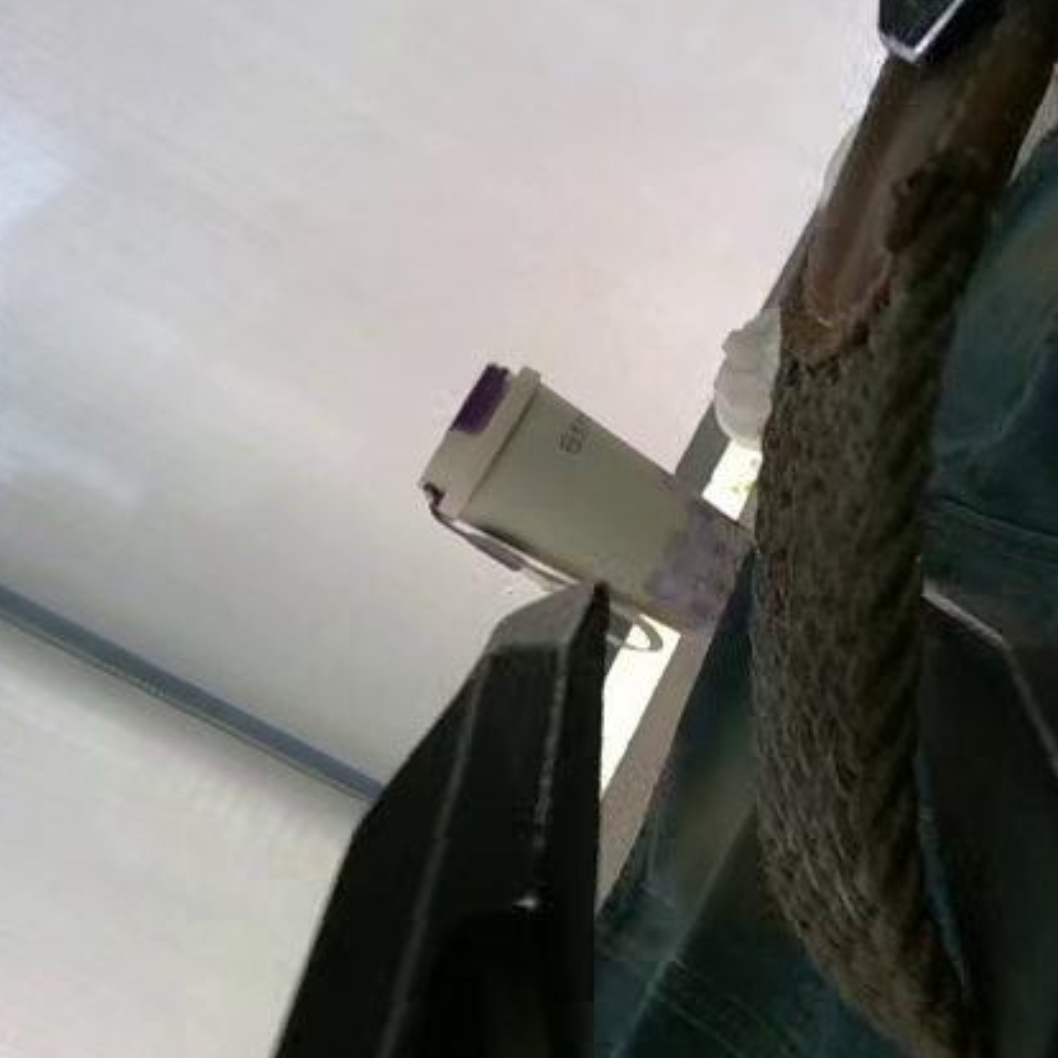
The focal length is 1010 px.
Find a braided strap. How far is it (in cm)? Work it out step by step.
Location: (852, 630)
Endpoints: (858, 1008), (949, 61)
Apparent span = sqrt((949 - 858)^2 + (1008 - 61)^2) = 951 px
Physical span ≈ 7.7 cm
Distance from the camera = focal length * physical span / apparent span = 1010 * 7.7 / 951 = 8.2 cm
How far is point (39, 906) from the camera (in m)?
0.67
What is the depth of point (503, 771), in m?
0.07
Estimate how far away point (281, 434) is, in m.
0.78
